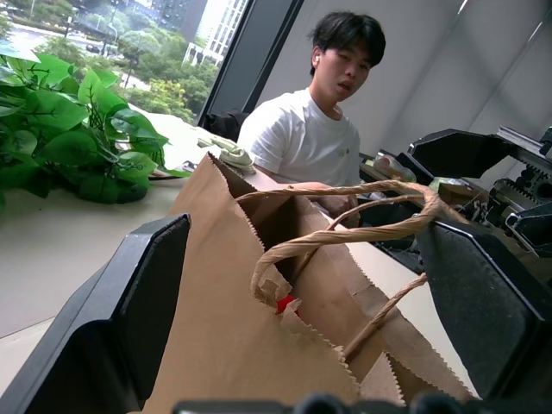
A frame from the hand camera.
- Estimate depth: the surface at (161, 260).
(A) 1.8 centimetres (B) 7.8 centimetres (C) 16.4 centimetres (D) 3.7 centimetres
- B
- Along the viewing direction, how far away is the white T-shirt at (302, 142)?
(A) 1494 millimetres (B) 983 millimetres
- B
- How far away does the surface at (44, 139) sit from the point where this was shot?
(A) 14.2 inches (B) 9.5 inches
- A
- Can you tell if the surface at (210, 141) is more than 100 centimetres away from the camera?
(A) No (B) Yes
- A
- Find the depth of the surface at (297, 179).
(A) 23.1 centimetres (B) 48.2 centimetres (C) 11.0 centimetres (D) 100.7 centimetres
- D
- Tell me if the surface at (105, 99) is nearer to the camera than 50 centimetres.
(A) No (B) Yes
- B
